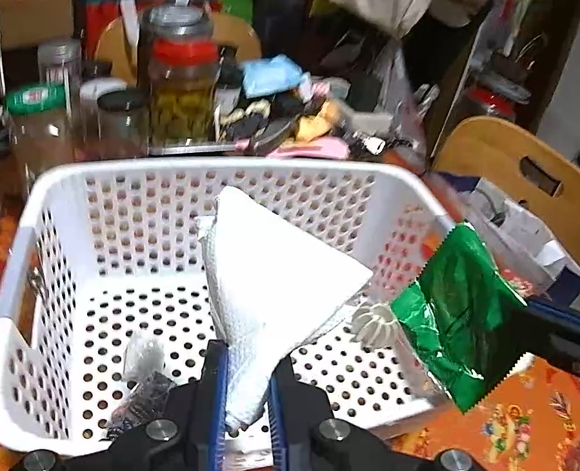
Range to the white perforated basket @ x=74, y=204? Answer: 265 mm
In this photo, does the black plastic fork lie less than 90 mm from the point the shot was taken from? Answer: no black plastic fork in view
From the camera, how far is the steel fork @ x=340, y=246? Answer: not in frame
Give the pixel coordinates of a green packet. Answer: x=454, y=320
